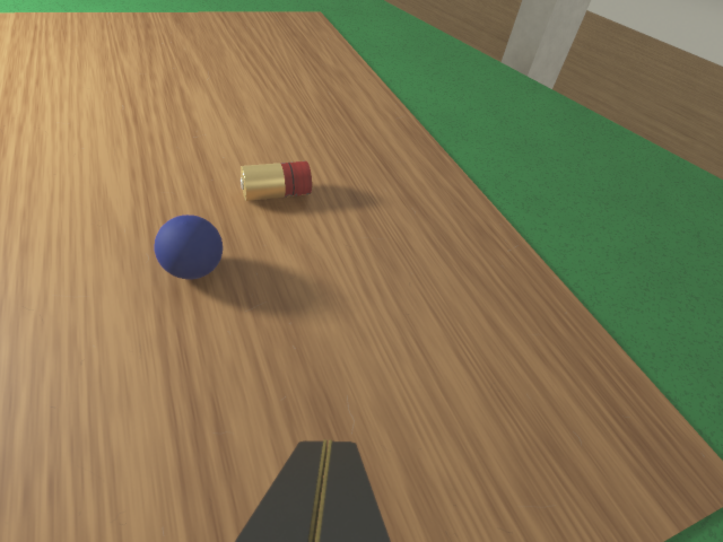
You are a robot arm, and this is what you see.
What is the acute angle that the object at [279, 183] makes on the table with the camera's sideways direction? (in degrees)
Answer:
Roughly 19 deg.
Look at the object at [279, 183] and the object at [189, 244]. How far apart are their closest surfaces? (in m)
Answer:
Roughly 0.051 meters.
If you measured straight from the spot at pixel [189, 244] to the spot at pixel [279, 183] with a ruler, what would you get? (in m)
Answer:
Roughly 0.099 meters.
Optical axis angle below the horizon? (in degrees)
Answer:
Roughly 46 deg.
